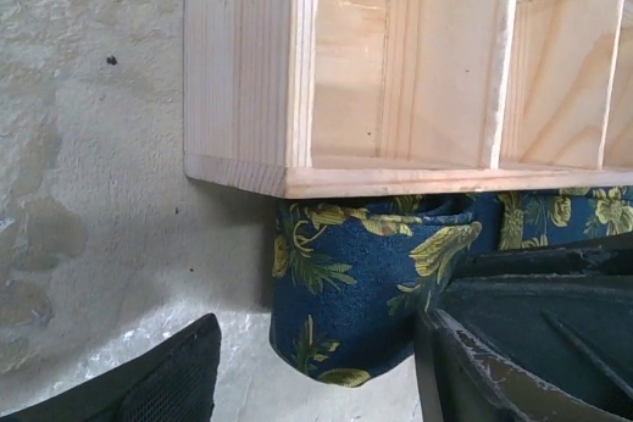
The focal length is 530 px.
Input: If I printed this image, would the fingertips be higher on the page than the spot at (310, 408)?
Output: Yes.
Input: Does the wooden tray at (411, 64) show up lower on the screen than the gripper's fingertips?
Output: No.
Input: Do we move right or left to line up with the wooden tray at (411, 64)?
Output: Right, no doubt.
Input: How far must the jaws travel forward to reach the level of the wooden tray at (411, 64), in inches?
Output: Close to 3.5 inches.
